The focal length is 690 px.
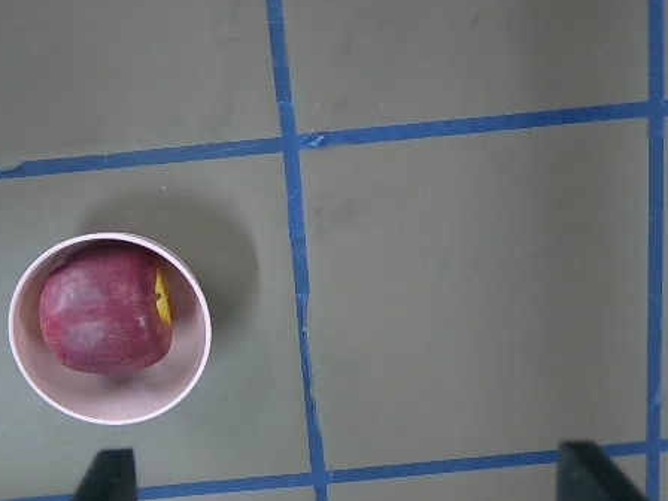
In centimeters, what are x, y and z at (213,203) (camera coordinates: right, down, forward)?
(-7.8, -3.1, 44.8)

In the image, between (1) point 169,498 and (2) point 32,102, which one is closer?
(2) point 32,102

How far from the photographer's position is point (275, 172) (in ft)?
1.46

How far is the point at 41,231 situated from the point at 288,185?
166 millimetres

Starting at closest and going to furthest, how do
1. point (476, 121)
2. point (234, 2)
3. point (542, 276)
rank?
point (234, 2)
point (476, 121)
point (542, 276)

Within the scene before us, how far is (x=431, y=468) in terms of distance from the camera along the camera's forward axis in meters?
0.51

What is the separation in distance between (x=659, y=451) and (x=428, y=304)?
20.1cm

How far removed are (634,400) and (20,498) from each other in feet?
1.44

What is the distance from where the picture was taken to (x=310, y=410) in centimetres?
48.8

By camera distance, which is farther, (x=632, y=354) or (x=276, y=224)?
(x=632, y=354)

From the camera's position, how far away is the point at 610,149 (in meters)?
0.46

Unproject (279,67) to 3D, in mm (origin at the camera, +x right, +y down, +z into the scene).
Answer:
(-34, -115, 429)

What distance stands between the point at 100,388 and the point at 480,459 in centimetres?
26.7

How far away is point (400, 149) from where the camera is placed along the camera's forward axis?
447mm

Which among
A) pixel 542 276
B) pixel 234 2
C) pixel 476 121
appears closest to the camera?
pixel 234 2

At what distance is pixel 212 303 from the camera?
0.47 metres

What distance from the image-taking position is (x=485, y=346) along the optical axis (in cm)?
48.4

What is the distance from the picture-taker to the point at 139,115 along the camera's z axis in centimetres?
43.0

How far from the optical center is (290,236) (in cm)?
45.6

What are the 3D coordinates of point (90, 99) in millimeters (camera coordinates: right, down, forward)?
(-154, -96, 425)

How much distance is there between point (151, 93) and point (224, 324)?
160mm

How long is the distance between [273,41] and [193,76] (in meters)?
0.06
